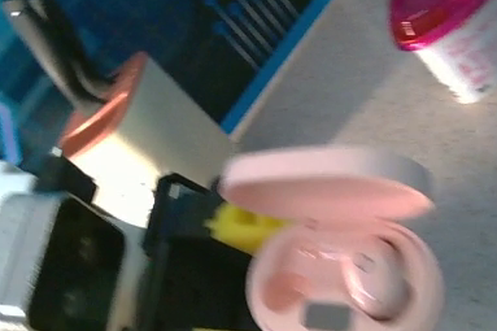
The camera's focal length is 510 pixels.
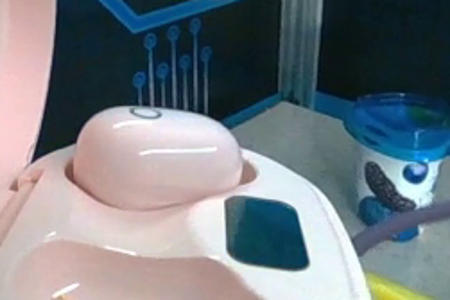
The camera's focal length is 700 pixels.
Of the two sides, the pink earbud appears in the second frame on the left.
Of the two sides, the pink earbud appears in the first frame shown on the right.
